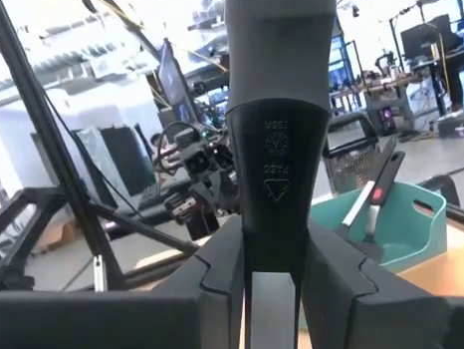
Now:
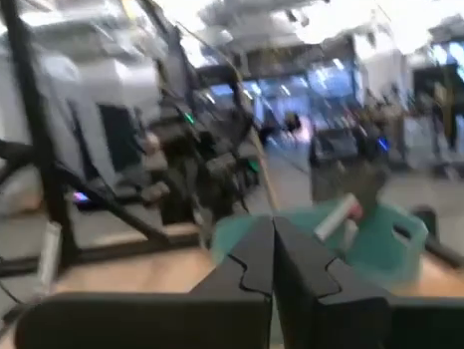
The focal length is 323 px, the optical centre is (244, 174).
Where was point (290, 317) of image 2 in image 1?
on the gripper
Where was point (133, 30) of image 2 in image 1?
[121, 51]
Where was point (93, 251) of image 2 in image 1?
[135, 275]
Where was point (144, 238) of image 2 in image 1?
[180, 254]
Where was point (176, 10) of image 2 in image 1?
[157, 22]
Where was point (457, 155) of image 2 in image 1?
[463, 109]
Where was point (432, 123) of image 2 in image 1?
[432, 82]
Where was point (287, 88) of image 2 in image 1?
hidden
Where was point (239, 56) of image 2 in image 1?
[227, 54]
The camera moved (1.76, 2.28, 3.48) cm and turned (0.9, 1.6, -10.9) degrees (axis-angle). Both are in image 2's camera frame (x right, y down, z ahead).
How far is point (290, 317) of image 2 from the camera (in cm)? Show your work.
In image 1: it moves with the camera, so can't triangulate
Estimated depth: about 7.8 cm
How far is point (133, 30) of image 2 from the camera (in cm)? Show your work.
In image 1: (121, 51)
Lens distortion: small
Without the rotation = (121, 51) rotated by (-0.9, -1.6, 10.9) degrees = (137, 34)
Parallax in x = 137 - 133 = 4 px, too small to triangulate
Estimated depth: about 410.3 cm
